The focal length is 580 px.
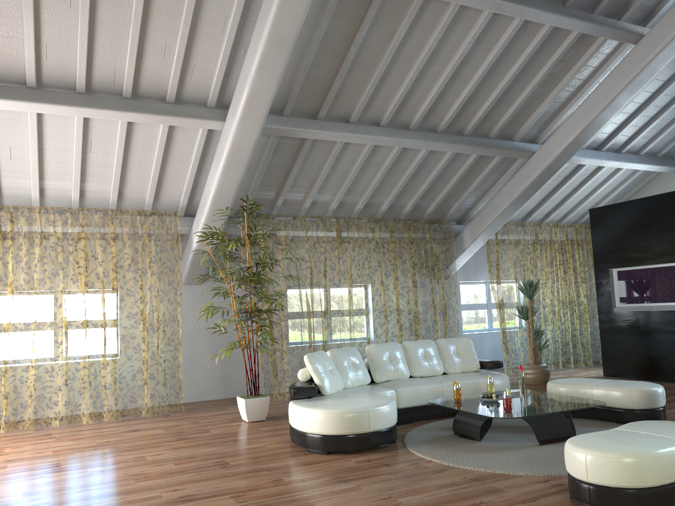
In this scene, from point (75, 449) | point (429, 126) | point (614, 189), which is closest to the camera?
point (75, 449)

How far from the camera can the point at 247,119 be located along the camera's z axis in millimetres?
5848

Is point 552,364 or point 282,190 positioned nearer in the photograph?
point 282,190

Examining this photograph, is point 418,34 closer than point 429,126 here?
Yes

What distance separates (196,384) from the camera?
8.28 meters

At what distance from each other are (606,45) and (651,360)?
14.3 feet

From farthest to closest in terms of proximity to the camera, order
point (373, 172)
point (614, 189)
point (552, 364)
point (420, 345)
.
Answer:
point (552, 364) > point (614, 189) > point (373, 172) > point (420, 345)

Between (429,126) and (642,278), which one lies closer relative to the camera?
(429,126)

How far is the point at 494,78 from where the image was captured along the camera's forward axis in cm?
704

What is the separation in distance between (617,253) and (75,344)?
11.4 meters

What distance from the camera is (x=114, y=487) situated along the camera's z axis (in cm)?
420

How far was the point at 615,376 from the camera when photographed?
8.79 metres

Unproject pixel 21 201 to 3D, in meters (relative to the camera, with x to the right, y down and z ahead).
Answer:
(-3.75, -0.61, 6.94)

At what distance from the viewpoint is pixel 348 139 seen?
696 cm

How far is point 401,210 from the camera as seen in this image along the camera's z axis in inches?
359

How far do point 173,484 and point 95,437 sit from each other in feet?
7.36

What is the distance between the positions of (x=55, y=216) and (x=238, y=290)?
7268mm

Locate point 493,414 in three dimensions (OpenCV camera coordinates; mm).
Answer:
(1246, 1293, 4671)

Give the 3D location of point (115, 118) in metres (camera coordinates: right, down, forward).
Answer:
(-2.22, -1.34, 5.85)

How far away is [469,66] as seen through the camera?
6772mm

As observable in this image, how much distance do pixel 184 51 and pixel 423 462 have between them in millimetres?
4275

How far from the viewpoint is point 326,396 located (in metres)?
5.57

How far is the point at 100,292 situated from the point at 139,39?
30.4ft
